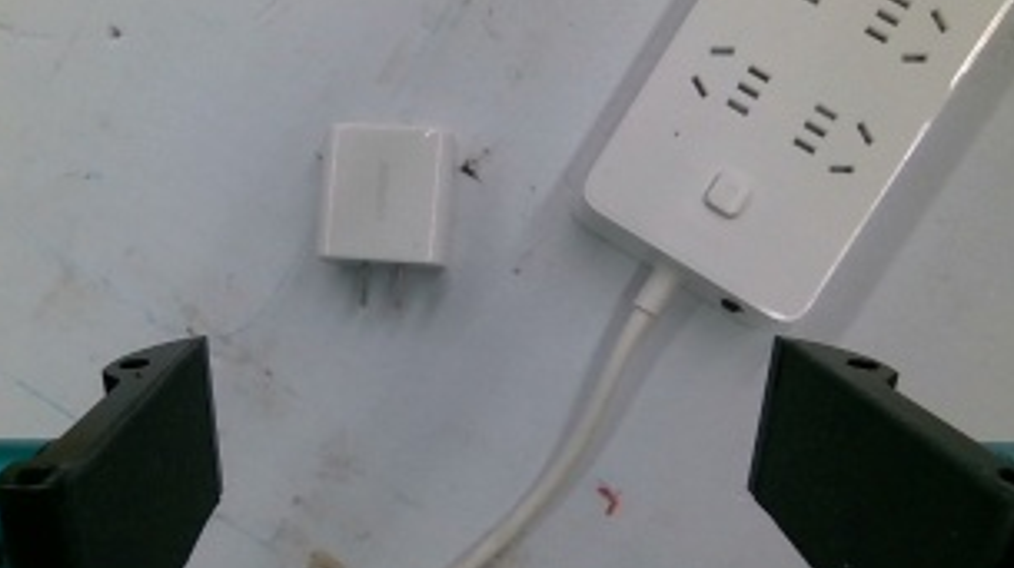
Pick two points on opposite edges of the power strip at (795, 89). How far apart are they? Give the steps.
Real span ~ 8.4 cm
Endpoints: (688, 17), (903, 162)
Span in the image = sqrt((903 - 688)**2 + (162 - 17)**2) = 259 px
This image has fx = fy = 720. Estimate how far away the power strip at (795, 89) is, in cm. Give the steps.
Depth = focal length * real span / span in the image = 720 * 8.4 / 259 = 23.4 cm
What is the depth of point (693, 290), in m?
0.26
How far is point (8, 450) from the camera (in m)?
0.08
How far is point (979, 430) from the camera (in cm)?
25.7
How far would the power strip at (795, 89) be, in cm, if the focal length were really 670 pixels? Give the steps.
Depth = focal length * real span / span in the image = 670 * 8.4 / 259 = 21.7 cm
